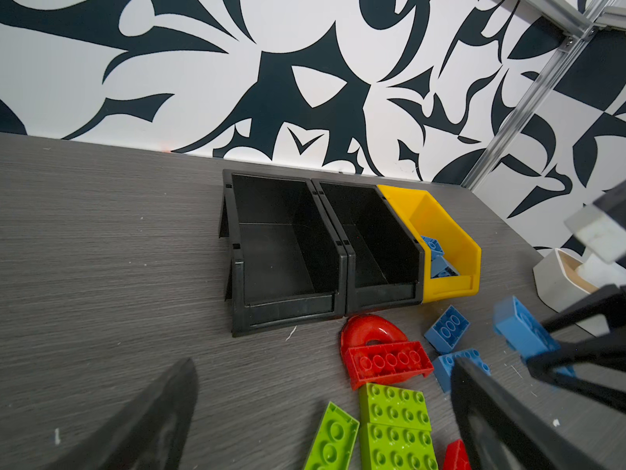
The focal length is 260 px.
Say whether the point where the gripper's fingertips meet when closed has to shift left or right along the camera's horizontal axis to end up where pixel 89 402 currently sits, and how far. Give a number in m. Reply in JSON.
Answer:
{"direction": "left", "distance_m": 0.173}

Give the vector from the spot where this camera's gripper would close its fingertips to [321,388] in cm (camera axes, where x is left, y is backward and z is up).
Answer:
(-0.7, -17.4, -9.7)

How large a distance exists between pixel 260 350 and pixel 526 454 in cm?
24.7

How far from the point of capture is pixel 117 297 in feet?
0.888

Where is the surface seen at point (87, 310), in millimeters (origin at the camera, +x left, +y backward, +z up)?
(211, -254, -66)

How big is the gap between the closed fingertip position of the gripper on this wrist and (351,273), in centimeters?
20.5

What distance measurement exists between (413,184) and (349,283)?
0.525m

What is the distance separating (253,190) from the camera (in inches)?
14.11

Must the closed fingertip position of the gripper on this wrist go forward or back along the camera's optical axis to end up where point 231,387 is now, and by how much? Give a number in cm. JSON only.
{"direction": "forward", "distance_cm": 15.0}

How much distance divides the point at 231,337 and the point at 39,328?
0.520 feet

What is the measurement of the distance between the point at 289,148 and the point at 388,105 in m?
0.239

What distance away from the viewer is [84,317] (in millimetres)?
250

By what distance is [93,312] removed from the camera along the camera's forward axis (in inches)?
10.02

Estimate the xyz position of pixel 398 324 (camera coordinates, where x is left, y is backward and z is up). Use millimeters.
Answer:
(-115, -355, -112)

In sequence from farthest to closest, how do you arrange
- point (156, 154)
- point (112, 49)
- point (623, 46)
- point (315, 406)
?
point (623, 46), point (156, 154), point (112, 49), point (315, 406)

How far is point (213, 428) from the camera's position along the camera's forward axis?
222 millimetres

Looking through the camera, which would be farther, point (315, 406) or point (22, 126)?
point (22, 126)

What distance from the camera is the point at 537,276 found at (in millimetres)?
532

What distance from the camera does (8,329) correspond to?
0.228 metres

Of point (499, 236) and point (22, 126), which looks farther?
point (499, 236)

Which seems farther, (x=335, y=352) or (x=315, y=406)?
(x=335, y=352)

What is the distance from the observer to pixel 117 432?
6.5 cm

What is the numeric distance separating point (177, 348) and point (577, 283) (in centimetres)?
63.4

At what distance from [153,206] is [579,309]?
1.566 ft

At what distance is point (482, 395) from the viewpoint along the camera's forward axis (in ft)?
0.251

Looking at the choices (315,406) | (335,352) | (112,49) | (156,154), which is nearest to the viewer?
(315,406)

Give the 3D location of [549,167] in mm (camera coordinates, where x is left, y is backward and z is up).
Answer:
(-605, -651, 161)
